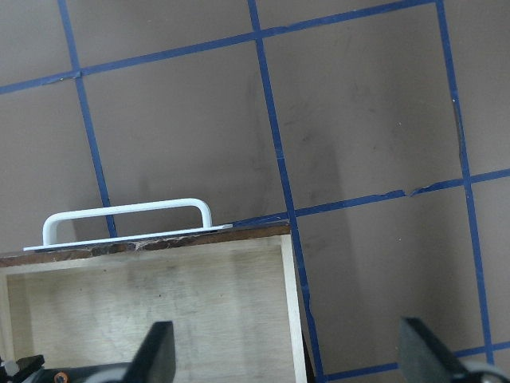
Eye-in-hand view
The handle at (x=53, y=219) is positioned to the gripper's left.
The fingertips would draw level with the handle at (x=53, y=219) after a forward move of 0.208 m.
